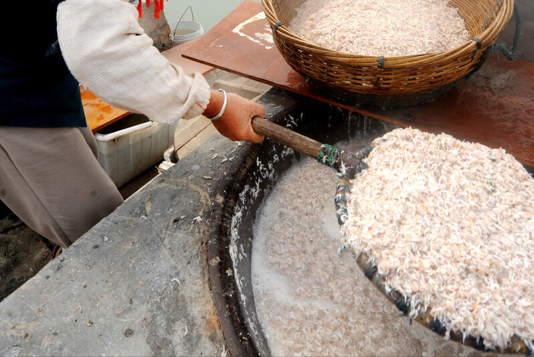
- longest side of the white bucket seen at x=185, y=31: 0.26 m
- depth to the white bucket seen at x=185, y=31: 3.42 m
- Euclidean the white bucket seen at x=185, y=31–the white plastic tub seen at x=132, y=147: 1.61 m
